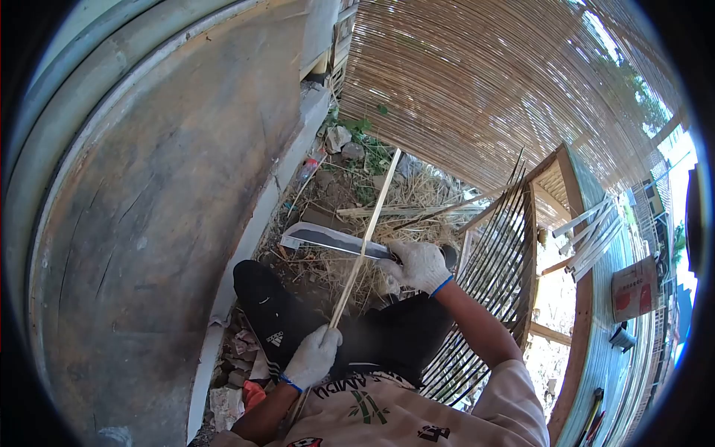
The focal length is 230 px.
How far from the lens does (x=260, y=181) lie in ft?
2.473

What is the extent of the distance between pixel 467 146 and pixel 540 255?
3.227 feet

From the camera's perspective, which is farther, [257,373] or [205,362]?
[257,373]

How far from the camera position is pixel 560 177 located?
657 mm

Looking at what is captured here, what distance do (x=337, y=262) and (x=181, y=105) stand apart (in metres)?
0.852

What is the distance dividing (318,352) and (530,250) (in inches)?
27.98

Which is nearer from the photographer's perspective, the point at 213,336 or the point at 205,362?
the point at 205,362

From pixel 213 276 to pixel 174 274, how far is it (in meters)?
0.200

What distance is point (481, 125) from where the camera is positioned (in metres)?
0.933

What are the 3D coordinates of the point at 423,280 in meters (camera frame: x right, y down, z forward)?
(0.139, 0.120, 0.435)

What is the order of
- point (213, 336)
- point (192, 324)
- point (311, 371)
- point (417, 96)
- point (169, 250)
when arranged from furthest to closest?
1. point (417, 96)
2. point (213, 336)
3. point (192, 324)
4. point (169, 250)
5. point (311, 371)

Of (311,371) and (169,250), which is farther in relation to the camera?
(169,250)

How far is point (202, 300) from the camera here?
526 millimetres

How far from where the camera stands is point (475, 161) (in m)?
1.156

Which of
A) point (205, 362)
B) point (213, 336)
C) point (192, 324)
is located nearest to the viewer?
point (192, 324)

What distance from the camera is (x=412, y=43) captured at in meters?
0.760

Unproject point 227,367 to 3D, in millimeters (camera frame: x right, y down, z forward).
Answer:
(-533, 622, 705)

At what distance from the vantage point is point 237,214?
657 millimetres

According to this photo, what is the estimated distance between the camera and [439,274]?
43.1 centimetres

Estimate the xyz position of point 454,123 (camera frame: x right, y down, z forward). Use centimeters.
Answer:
(50.5, -49.1, 100.8)

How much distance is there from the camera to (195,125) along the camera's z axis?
329 mm

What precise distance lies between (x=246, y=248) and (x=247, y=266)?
0.876 feet

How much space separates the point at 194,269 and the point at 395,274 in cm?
48.8
